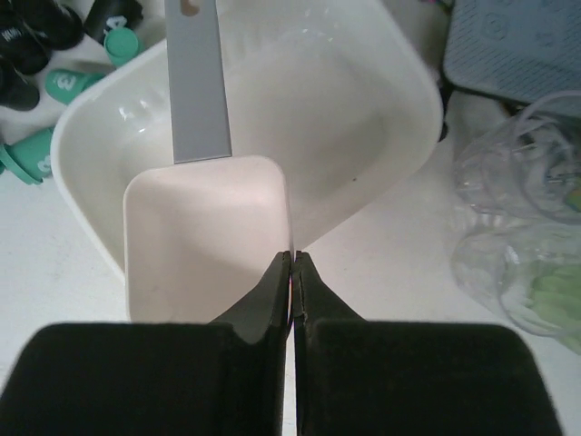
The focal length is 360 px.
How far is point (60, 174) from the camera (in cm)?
22.1
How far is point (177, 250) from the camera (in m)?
0.154
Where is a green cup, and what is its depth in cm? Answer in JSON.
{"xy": [122, 43], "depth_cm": 24.9}
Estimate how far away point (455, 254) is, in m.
0.297
